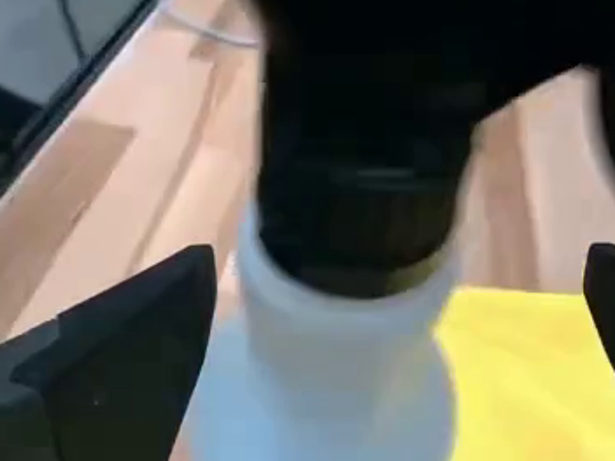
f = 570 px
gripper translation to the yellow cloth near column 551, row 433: Right 8 cm, down 15 cm, forward 11 cm.
